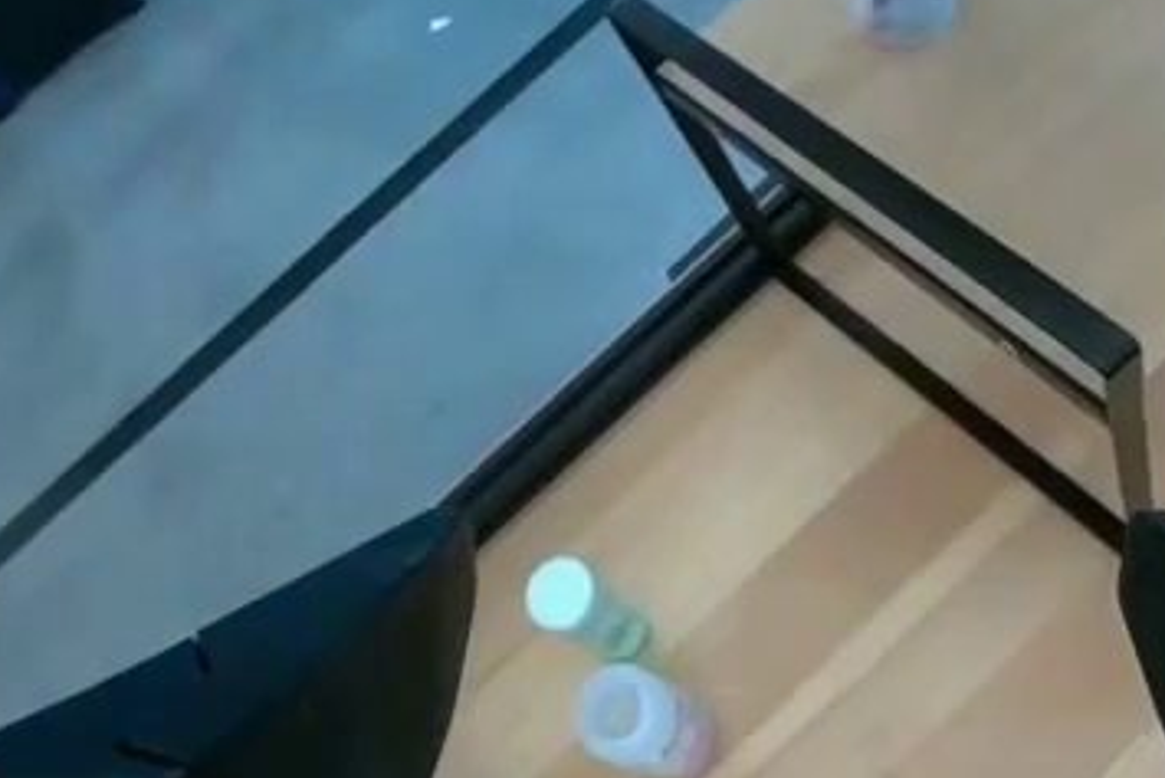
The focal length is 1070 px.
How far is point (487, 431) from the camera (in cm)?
157.2
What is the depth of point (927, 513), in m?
0.416
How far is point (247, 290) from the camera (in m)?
1.898
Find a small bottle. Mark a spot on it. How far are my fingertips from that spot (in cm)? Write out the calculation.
Where the fingertips would meet: pixel (798, 575), depth ≈ 11.0 cm
Small bottle: pixel (648, 730), depth ≈ 35.4 cm
Forward = object depth − fingertip depth = 35.4 − 11.0 = 24.4 cm
Right of the fingertips ≈ -2.7 cm
Down from the fingertips ≈ 9.4 cm
Total distance = √(forward² + right² + down²) = √(24.4² + (-2.7)² + 9.4²) = 26.3 cm
